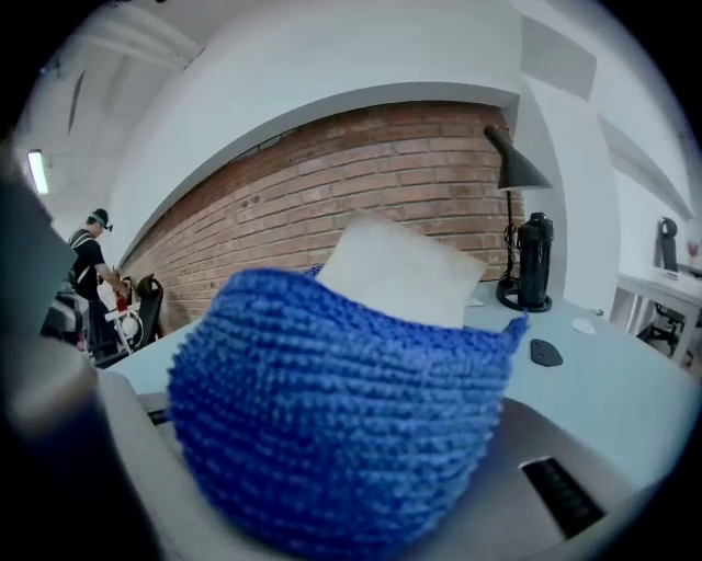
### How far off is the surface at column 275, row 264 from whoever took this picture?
67.5 cm

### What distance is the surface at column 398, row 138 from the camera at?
45.8 cm

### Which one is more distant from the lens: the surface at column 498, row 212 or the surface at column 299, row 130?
the surface at column 299, row 130

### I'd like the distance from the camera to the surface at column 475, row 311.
32.7 cm

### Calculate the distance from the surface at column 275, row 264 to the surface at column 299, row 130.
56.5 cm

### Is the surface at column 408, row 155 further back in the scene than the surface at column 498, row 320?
yes

